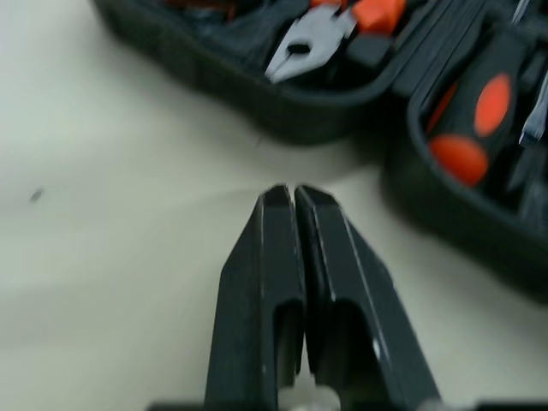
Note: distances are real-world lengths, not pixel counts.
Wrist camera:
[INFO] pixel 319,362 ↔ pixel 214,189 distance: 7.1 cm
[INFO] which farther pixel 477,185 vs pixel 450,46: pixel 450,46
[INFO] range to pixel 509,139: 12.3 cm
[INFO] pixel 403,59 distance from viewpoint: 13.3 cm
